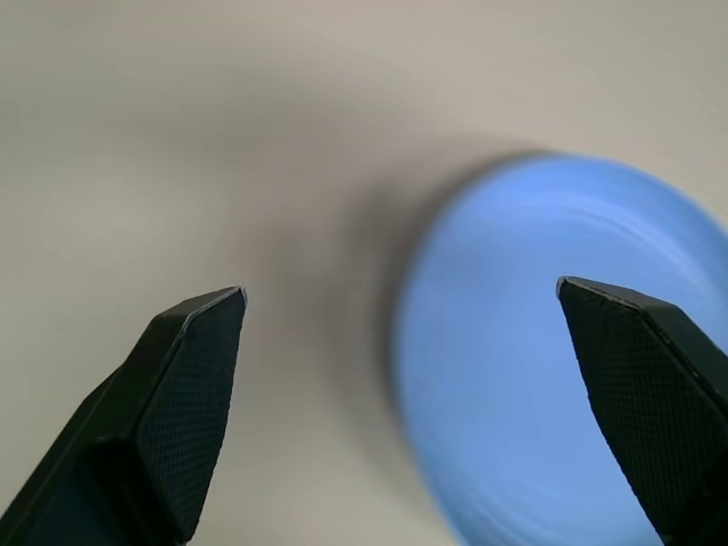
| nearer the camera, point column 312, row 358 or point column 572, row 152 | point column 312, row 358 |
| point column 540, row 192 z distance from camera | 21.8cm |
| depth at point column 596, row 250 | 22.0cm |
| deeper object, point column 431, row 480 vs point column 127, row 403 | point column 431, row 480 |
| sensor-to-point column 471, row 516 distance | 17.7cm |
